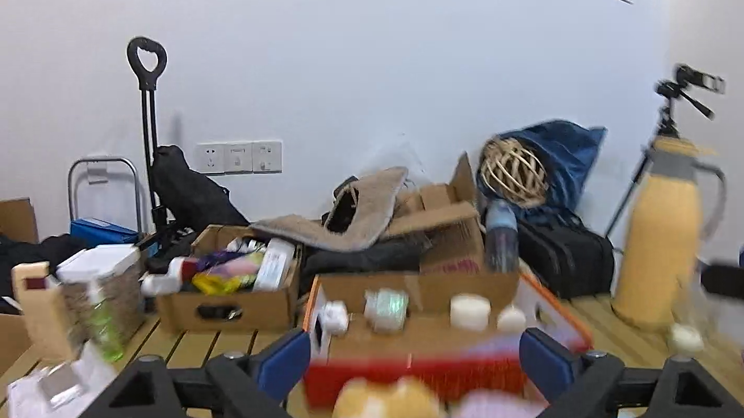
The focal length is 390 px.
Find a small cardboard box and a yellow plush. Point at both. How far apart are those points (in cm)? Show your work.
Small cardboard box: pixel (443, 211), depth: about 77.5 cm
Yellow plush: pixel (367, 409), depth: about 32.6 cm
Gap in the image plane: about 22.9 cm
Depth gap = 77.5 - 32.6 = 44.9 cm
Distance = sqrt(gap in the image plane^2 + depth gap^2) = sqrt(22.9^2 + 44.9^2) = 50.4 cm
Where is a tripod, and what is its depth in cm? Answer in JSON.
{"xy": [687, 76], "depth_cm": 90.9}
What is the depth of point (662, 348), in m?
0.51
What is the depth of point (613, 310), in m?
0.63
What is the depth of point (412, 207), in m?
1.05
